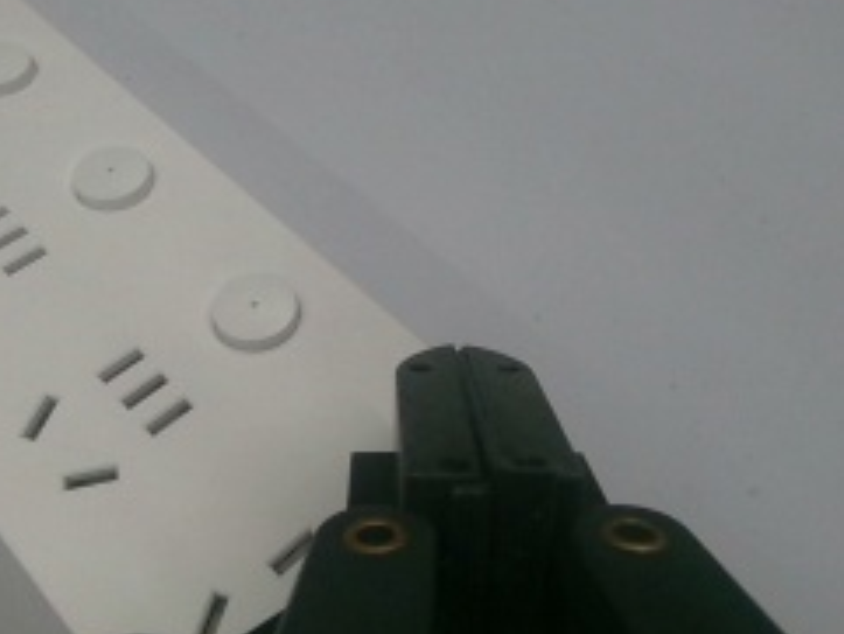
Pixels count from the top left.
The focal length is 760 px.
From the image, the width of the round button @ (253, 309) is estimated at 14 millimeters.
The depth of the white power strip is 122 millimeters.
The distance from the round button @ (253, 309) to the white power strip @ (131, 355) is 21 millimeters.
